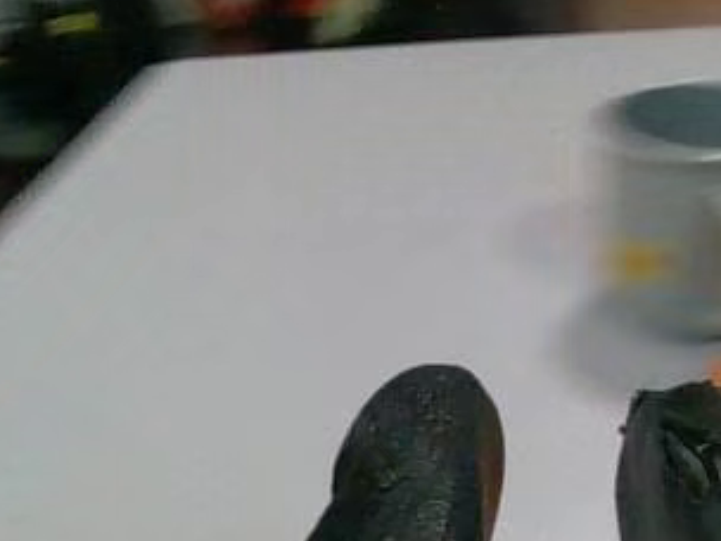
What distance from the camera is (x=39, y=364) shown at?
1.325ft

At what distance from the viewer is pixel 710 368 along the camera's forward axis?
1.080 feet

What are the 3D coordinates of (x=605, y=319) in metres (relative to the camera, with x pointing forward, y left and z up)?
(0.366, -0.095, -0.019)

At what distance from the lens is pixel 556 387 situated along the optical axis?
1.093 ft

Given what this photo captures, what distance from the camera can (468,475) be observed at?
0.074 meters

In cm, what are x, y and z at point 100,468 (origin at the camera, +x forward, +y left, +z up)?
(33.8, 8.7, -6.8)

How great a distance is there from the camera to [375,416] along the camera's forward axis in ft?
0.280

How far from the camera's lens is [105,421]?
0.361 m

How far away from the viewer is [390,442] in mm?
79

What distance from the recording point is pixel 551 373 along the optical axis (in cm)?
34.1

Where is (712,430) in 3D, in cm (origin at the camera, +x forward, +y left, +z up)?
(7.5, -2.9, -1.3)

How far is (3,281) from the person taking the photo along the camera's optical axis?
47.3 cm
